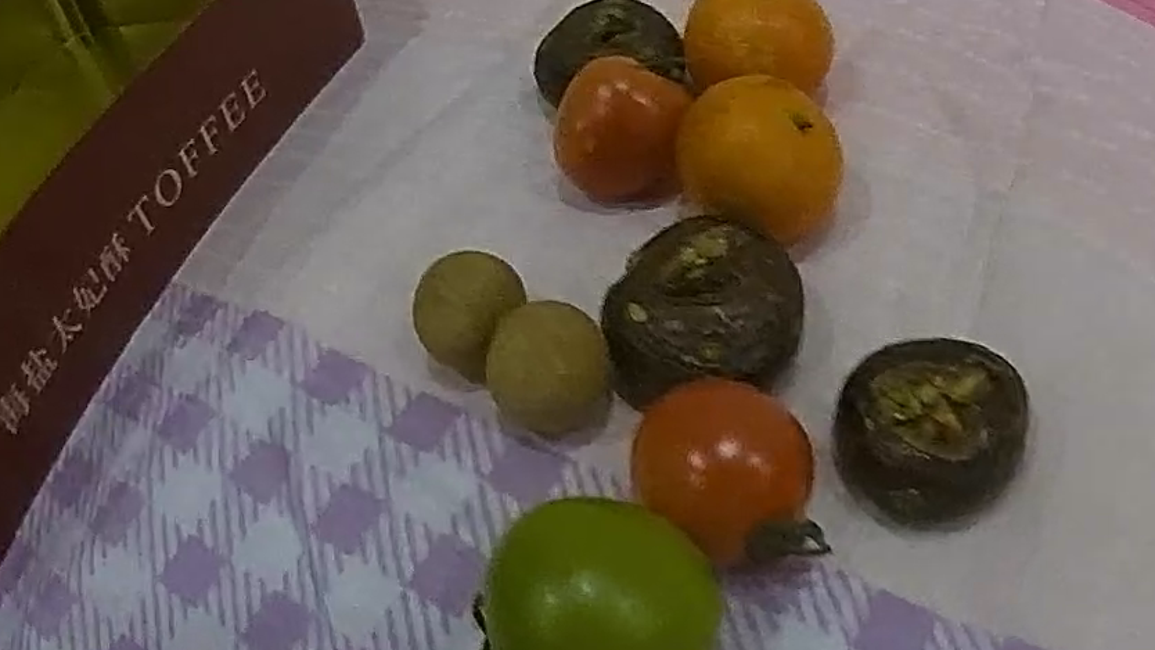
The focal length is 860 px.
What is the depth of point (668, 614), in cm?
11.9
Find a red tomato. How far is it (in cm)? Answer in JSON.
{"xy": [720, 455], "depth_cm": 13.7}
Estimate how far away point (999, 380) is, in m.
0.146
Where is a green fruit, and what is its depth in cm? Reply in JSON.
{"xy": [597, 606], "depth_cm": 11.7}
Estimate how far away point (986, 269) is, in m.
0.186
